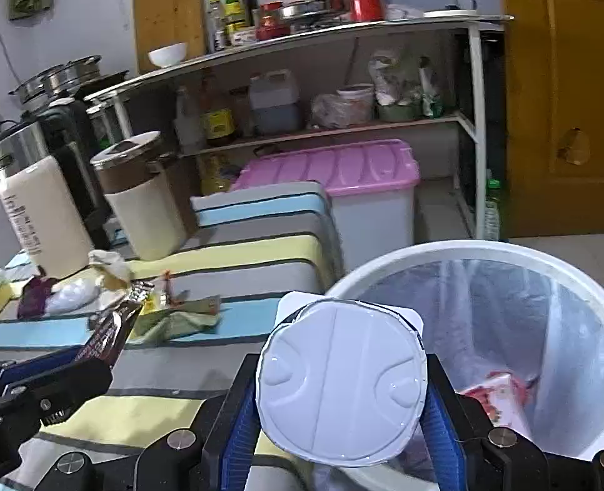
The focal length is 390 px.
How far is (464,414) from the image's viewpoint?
0.268 ft

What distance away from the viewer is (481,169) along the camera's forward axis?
0.95m

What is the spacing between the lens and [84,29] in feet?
4.27

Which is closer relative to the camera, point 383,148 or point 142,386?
point 142,386

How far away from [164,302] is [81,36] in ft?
5.42

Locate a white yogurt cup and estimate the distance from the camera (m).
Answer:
(343, 381), 0.094 m

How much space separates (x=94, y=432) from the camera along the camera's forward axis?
0.23 metres

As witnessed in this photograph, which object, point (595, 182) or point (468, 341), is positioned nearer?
point (468, 341)

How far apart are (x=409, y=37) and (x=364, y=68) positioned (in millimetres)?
277

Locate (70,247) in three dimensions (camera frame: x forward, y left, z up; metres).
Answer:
(0.458, 0.316, 0.002)

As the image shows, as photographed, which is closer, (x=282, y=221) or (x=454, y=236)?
(x=282, y=221)

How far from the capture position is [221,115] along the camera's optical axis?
128.1 cm

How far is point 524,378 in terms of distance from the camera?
12.80 inches

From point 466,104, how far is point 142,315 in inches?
46.04

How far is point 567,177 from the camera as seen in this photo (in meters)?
1.01

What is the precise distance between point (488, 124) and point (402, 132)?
33.7 centimetres

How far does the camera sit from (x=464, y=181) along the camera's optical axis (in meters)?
1.31

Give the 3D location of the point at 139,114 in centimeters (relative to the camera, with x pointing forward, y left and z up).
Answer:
(113.9, 54.1, 43.5)
